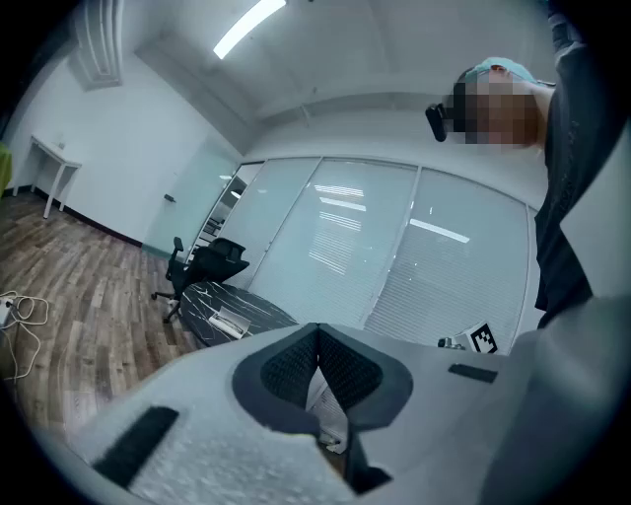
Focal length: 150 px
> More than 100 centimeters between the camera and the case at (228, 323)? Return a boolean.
False
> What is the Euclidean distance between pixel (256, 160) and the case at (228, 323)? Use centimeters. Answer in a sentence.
The direct distance between pixel (256, 160) and the case at (228, 323) works out to 278.3 centimeters.
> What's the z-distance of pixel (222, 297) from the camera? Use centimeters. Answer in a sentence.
Pixel (222, 297) has a depth from the camera of 80.5 centimeters.
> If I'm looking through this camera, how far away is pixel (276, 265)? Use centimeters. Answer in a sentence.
The distance between the camera and pixel (276, 265) comes out to 137.0 centimeters.
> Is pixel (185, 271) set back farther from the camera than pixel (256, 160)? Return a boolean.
False
